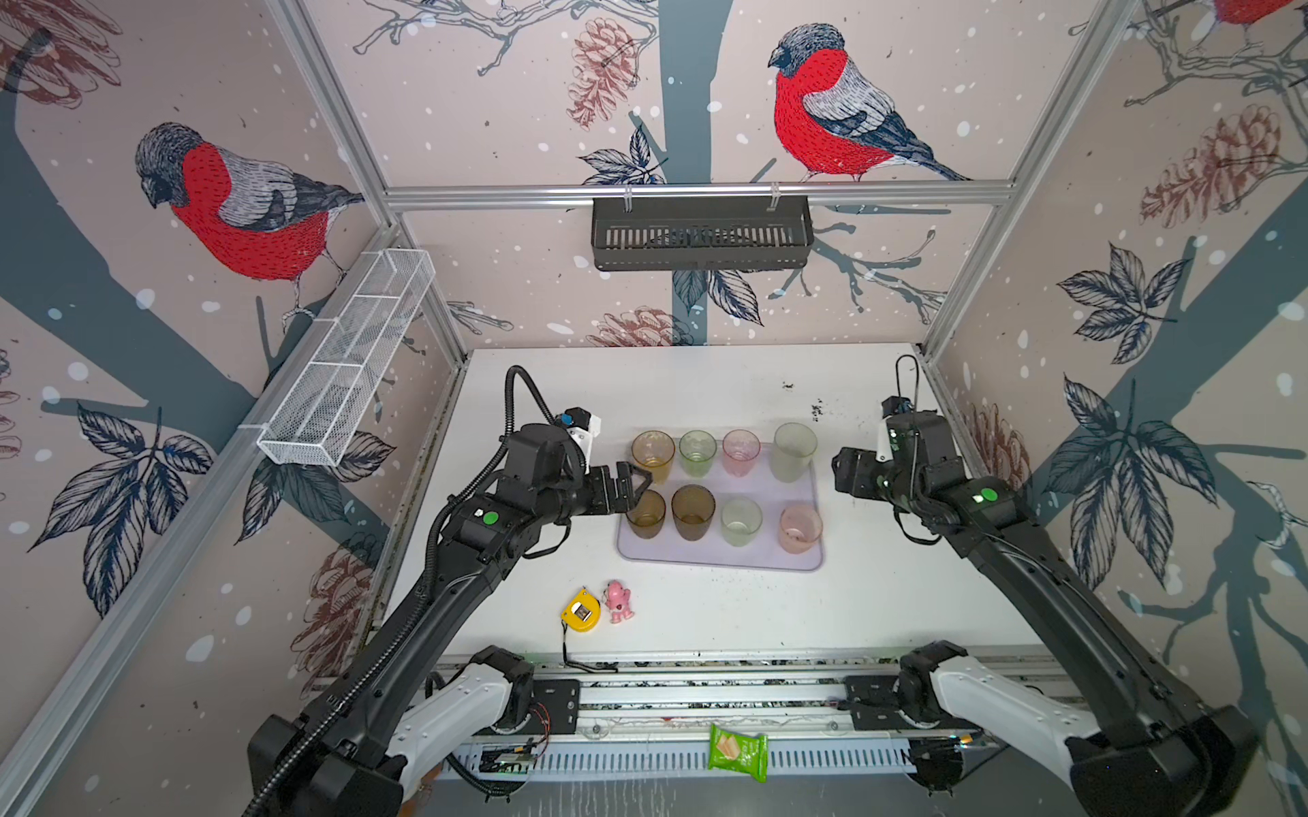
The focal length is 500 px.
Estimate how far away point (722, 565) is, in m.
0.887
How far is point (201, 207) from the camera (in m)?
0.609
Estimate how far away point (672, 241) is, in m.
1.071
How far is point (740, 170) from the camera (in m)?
0.943
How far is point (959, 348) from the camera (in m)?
1.186
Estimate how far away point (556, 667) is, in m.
0.800
